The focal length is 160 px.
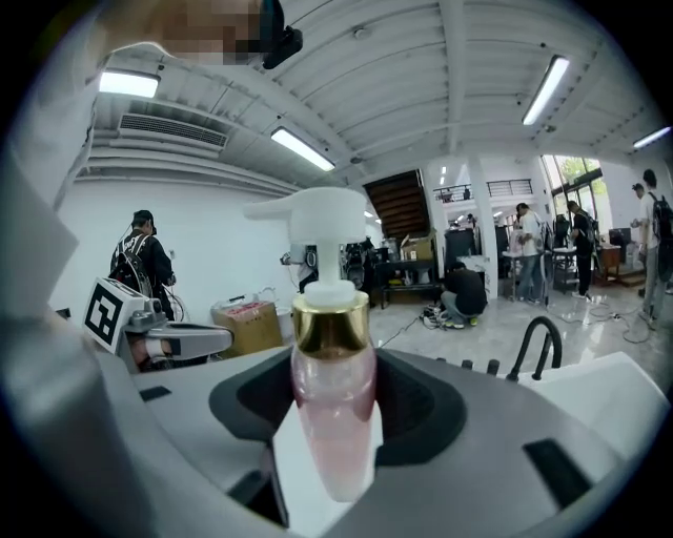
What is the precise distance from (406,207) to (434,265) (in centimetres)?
231.7

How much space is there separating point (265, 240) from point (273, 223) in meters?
0.42

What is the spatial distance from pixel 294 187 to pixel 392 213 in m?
2.91

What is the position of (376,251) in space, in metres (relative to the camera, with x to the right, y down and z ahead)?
(0.867, -0.390, 3.576)

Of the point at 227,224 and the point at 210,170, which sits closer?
the point at 210,170

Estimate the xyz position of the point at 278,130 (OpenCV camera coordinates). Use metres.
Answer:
(-0.684, -1.537, 1.355)

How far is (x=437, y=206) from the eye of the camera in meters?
2.98

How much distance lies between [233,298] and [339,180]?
318.2 centimetres

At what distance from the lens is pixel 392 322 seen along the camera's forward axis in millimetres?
2330

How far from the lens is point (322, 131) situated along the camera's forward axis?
1.72 m

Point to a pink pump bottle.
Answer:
(332,410)

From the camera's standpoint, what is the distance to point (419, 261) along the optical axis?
8.369ft

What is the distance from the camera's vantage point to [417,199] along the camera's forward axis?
3747 millimetres

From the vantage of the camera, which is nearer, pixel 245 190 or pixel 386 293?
pixel 245 190

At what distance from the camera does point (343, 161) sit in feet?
9.08

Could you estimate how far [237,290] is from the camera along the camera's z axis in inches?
88.87

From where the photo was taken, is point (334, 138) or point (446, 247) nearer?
point (334, 138)

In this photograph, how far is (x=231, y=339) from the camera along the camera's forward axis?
7.42 inches
